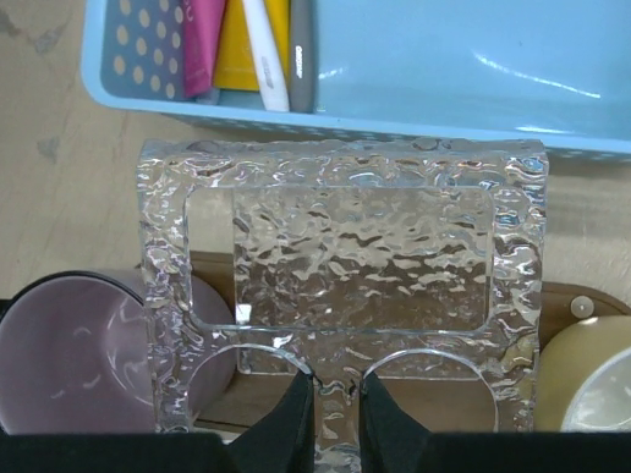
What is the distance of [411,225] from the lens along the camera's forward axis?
12.5cm

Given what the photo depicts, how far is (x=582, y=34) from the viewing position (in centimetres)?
28.5

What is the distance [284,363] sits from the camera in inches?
5.45

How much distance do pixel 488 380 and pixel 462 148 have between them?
2.28 inches

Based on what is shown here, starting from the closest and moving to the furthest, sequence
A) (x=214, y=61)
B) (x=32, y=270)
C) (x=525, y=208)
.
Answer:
(x=525, y=208) < (x=214, y=61) < (x=32, y=270)

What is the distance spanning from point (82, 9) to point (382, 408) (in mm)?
348

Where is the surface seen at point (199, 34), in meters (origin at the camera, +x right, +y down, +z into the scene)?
(-0.063, -0.110, 0.296)

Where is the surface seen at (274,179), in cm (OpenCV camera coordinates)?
(-1.0, -1.4, 12.9)

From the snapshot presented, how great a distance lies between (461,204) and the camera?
12.2 cm

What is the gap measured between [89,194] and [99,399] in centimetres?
13.6

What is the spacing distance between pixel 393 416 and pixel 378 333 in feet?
0.108

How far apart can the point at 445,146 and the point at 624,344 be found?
104mm

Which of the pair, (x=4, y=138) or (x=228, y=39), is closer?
(x=228, y=39)

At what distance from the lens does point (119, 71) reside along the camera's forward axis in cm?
26.9

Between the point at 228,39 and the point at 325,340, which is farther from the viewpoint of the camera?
the point at 228,39

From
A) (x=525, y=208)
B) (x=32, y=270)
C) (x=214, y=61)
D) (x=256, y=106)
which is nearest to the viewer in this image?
(x=525, y=208)

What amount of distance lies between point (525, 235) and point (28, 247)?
1.110ft

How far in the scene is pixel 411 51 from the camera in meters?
0.305

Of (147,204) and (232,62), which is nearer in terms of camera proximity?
(147,204)

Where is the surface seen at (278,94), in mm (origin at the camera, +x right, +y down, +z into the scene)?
(-21, -81, 308)

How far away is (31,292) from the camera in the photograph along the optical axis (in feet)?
0.753

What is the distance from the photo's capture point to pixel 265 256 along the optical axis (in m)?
0.133

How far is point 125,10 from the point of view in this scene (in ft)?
0.881
